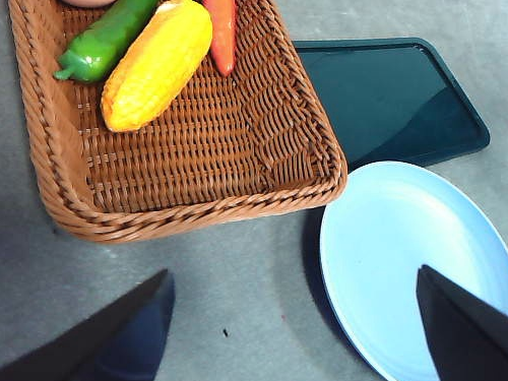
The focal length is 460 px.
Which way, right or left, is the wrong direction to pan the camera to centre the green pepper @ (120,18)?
right
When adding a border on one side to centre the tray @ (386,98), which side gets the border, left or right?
right
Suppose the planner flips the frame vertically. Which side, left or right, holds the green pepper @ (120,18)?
left
